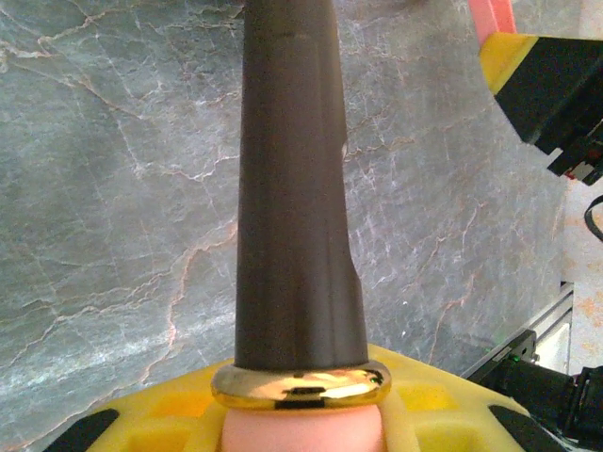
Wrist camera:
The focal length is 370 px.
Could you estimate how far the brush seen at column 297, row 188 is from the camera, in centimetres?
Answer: 6.6 cm.
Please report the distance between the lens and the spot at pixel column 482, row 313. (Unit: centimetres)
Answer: 38.0 cm.
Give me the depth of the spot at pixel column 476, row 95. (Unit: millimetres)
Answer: 328 mm.
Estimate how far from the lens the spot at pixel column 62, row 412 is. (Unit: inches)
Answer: 5.3 in.
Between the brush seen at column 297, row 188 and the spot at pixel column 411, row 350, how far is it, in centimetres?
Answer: 26.7 cm.
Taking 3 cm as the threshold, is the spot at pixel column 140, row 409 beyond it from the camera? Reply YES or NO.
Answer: YES.
